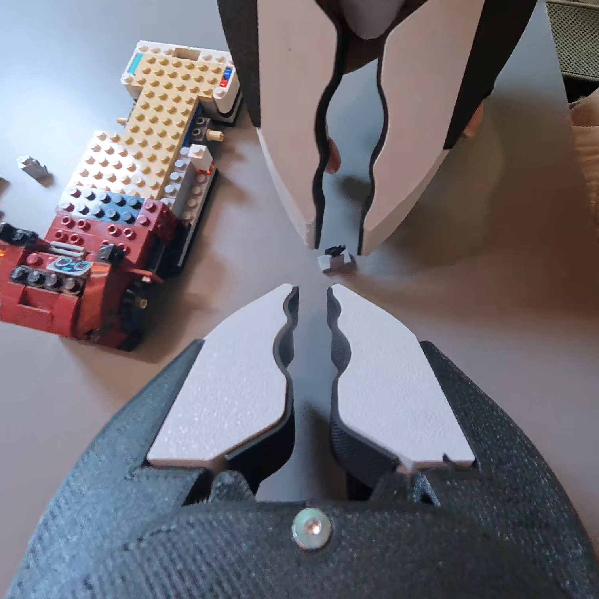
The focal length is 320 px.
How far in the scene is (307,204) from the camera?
0.445 ft

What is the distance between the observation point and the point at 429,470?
2.38 inches

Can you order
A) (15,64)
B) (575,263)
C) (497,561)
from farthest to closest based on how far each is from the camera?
(15,64) > (575,263) > (497,561)

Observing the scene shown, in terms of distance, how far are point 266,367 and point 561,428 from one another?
143 millimetres

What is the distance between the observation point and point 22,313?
13.5cm

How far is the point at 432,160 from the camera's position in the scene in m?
0.116

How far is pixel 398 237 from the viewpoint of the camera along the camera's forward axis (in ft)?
0.563

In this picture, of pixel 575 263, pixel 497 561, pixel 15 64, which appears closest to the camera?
pixel 497 561

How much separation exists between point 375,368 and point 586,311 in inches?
5.48

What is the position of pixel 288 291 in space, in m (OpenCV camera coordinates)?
(-0.004, -0.003, 0.119)

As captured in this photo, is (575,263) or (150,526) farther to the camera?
(575,263)

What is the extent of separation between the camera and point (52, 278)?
0.445 ft

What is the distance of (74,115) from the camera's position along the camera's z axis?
0.216m

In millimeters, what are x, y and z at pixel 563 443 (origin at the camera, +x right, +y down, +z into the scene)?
(119, 64, 134)

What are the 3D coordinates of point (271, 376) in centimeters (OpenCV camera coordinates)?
(-0.7, 2.0, 8.2)

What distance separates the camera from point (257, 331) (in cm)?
9.9

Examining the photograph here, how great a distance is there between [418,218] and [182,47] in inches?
6.75

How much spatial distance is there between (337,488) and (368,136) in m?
0.191

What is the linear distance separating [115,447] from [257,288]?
0.365 ft

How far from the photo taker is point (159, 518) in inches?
1.99

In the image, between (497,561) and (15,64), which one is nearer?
(497,561)

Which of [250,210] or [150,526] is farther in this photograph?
[250,210]

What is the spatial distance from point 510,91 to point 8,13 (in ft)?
1.160
